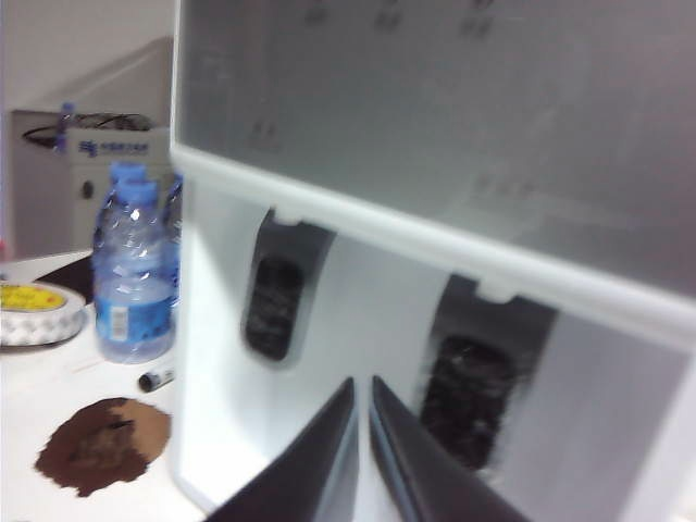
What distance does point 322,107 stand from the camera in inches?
7.00

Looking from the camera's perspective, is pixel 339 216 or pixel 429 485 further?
pixel 339 216

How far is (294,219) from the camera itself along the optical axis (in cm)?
20.4

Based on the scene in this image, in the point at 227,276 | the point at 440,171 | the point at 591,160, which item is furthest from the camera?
the point at 227,276

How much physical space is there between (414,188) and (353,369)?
11.8 cm

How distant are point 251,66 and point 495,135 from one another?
10.0cm

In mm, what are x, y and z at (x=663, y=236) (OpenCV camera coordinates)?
(80, -6, 129)

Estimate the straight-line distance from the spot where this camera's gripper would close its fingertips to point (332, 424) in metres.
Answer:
0.02

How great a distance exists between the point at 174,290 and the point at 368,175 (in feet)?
1.15

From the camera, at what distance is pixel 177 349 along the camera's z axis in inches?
11.13

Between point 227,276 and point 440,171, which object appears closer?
point 440,171

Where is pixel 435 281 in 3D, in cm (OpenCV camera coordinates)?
(3.5, 0.9, 21.0)

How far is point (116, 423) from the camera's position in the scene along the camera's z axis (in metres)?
0.38

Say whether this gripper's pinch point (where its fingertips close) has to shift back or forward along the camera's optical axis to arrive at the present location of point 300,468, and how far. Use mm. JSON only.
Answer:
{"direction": "back", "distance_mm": 22}

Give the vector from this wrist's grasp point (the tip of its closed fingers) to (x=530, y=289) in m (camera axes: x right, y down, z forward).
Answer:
(0.063, -0.028, 0.055)

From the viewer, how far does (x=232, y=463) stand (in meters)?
0.33

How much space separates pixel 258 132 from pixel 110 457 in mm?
275

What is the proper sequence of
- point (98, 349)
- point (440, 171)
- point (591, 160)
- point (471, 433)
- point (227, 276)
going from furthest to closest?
1. point (98, 349)
2. point (227, 276)
3. point (471, 433)
4. point (440, 171)
5. point (591, 160)

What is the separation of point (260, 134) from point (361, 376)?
4.99 inches

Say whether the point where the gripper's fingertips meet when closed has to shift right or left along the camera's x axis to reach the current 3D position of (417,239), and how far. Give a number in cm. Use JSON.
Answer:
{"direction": "right", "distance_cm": 3.0}

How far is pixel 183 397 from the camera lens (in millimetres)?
292

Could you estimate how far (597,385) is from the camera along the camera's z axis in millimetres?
173

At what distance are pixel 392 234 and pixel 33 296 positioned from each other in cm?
46.9

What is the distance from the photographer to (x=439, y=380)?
0.19m

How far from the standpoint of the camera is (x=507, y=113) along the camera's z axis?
143 mm

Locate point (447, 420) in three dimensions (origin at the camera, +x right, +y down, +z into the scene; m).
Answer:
(0.035, 0.060, 0.187)

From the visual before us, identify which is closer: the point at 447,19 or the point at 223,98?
the point at 447,19
